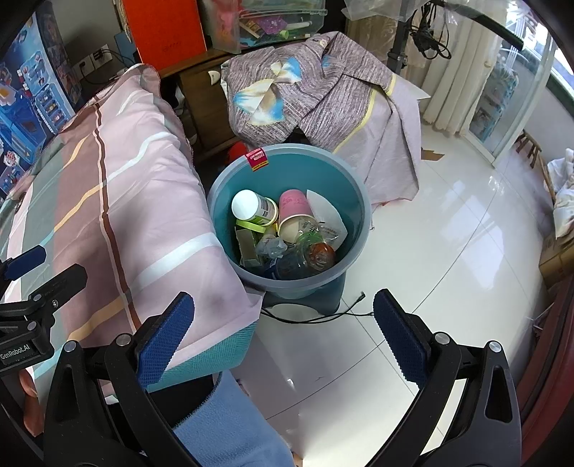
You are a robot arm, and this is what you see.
- How much further from the camera does the spot at (433, 79) appear to be than the spot at (283, 260)?
[A] 48.7 cm
[B] 25.6 cm
- A
- How much further from the camera does the white floor at (430, 251) appear to be than the spot at (209, 228)?
[A] 22.6 cm
[B] 49.0 cm
- B
- How much further from the camera does the spot at (390, 359) appear to be than the spot at (166, 267)?
[A] 76.5 cm
[B] 17.3 cm
[C] 36.3 cm
- C
- How much further from the camera does the spot at (452, 179) appear to be than the spot at (244, 192)?
[A] 35.2 cm
[B] 52.8 cm
- B
